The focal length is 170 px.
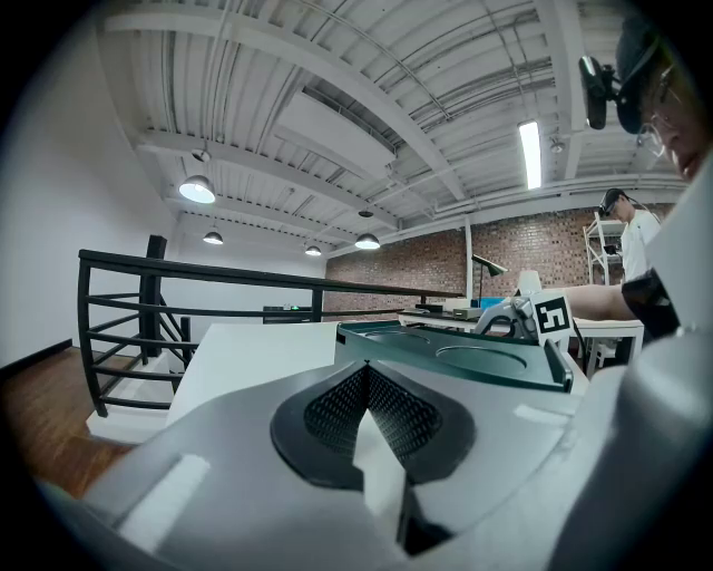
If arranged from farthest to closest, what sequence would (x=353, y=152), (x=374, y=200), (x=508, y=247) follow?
(x=374, y=200) > (x=508, y=247) > (x=353, y=152)

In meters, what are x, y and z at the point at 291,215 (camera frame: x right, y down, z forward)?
(-1.501, -1.565, 3.512)

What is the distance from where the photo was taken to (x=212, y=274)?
69.5 cm

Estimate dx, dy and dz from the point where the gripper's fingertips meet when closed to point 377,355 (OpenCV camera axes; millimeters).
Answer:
(18, 39, 100)

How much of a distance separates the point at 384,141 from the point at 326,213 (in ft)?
6.96

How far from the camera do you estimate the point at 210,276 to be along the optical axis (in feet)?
2.27

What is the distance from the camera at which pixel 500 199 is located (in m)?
1.97

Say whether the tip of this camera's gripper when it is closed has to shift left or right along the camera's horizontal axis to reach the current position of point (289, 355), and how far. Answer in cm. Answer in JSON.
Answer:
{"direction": "left", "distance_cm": 17.6}

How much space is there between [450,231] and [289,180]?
2.85m

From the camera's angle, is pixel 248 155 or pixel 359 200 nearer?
pixel 248 155

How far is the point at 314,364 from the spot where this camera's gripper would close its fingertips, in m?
0.28

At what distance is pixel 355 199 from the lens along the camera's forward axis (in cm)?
278.8

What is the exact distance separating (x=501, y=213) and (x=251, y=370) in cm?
339.2

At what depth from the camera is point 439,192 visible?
2509mm

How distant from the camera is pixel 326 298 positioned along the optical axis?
507.9 cm

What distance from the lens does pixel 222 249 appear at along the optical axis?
3.58 m

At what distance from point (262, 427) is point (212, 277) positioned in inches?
38.24

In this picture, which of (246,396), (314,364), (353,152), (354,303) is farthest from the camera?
(354,303)

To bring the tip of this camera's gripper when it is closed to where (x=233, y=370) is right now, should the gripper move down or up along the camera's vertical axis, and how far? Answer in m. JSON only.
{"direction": "down", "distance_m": 0.104}

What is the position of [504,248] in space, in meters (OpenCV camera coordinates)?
(2.297, -0.575, 2.118)

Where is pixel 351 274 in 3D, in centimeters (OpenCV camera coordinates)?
(-17.0, -27.3, 463.9)

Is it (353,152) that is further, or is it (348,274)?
(348,274)

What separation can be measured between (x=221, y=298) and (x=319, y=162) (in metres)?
3.59

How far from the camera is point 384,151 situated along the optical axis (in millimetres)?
1502

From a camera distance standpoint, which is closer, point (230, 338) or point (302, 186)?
point (230, 338)

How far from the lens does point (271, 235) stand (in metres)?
4.26

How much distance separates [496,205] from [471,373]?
10.841 feet
